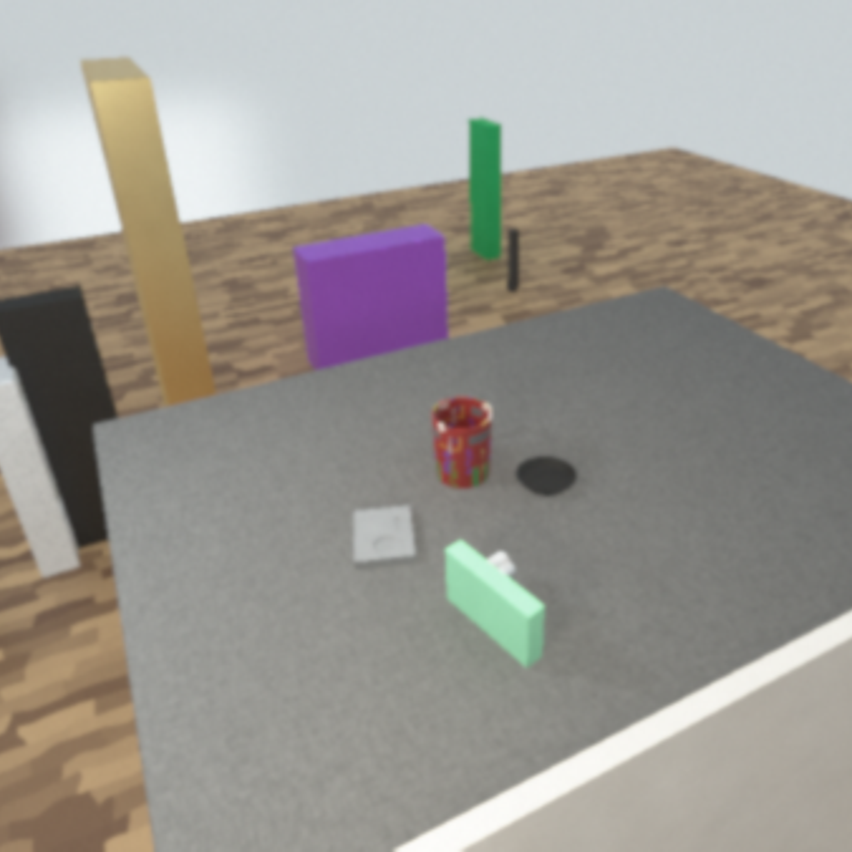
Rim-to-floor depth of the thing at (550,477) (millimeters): 12 mm
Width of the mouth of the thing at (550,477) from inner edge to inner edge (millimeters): 93 mm
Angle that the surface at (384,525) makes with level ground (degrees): 2°
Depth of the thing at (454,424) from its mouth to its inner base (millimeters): 106 mm
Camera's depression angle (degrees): 33°
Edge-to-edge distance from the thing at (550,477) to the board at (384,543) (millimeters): 173 mm
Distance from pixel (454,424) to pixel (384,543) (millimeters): 244 mm
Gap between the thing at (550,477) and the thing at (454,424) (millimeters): 42 mm
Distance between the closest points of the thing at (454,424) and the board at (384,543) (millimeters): 83 mm
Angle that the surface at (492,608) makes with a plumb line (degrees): 1°
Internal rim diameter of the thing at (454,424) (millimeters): 88 mm
